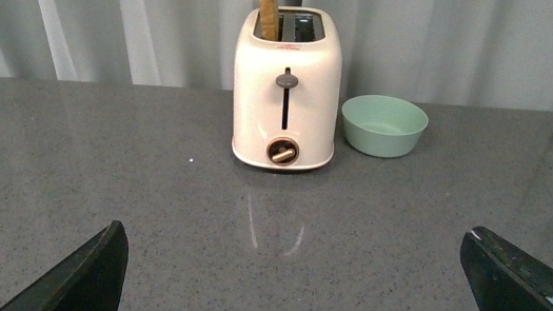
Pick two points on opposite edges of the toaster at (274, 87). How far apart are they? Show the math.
True size ≈ 12.1 cm
Edge pixels: (234, 86), (339, 89)
Size in the image = sqrt((339 - 234)^2 + (89 - 86)^2) = 105 px
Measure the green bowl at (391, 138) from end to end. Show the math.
True size ≈ 11.2 cm
Edge pixels: (344, 126), (426, 126)
Size in the image = 426 - 344 = 82 px
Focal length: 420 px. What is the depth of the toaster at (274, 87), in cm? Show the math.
Depth = focal length * true size / size in the image = 420 * 12.1 / 105 = 48.4 cm
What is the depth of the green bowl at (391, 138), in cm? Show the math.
Depth = focal length * true size / size in the image = 420 * 11.2 / 82 = 57.4 cm
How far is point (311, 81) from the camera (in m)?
0.466
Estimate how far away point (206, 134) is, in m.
0.637
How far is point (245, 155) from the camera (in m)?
0.532
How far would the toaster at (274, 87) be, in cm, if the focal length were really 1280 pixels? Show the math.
Depth = focal length * true size / size in the image = 1280 * 12.1 / 105 = 147.5 cm
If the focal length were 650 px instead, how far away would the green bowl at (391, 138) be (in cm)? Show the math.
Depth = focal length * true size / size in the image = 650 * 11.2 / 82 = 88.8 cm
